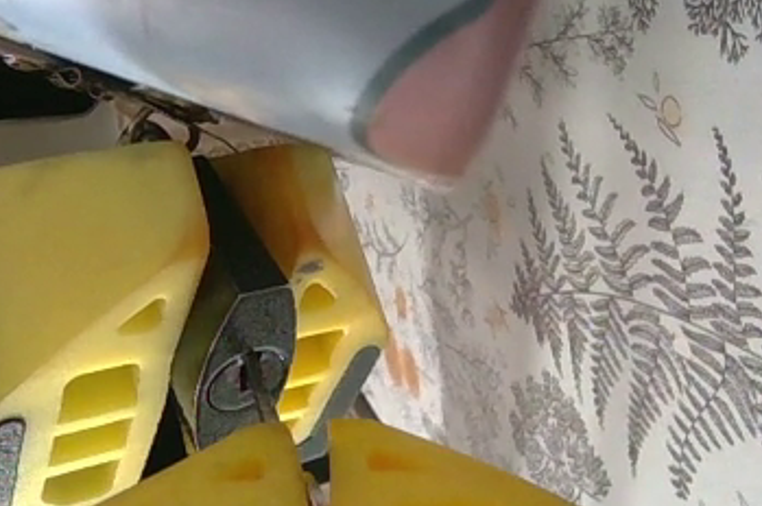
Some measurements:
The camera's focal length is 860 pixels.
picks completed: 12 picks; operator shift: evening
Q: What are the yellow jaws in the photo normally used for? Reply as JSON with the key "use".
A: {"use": "gripping and holding objects"}
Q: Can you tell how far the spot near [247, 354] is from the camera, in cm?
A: 10.7 cm
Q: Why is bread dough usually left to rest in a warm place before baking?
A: Resting in the warmth lets the yeast produce gas so the dough rises.
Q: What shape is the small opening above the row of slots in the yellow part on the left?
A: Roughly triangular
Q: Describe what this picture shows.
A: Yellow gripper parts with dark grey fittings sit beneath a shiny pale object with a pink end, beside white material printed with grey ferns and other plants.
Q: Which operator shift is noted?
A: The operator shift is evening.
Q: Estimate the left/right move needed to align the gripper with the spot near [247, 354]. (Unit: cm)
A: Left by 0.8 cm
